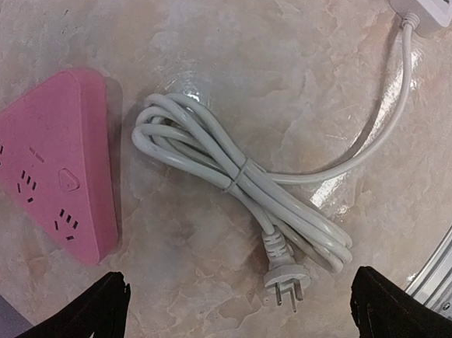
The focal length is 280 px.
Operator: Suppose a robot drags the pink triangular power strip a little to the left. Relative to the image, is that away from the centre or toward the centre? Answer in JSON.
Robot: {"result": "away from the centre"}
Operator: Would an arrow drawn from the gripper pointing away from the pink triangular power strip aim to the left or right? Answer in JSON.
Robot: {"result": "right"}
